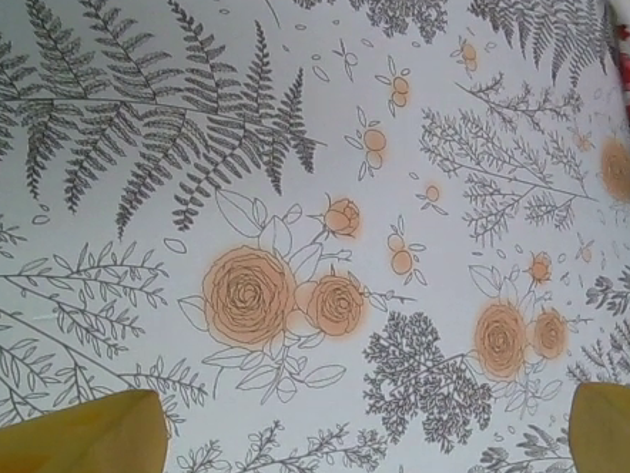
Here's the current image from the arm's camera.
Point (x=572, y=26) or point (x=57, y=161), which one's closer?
point (x=57, y=161)
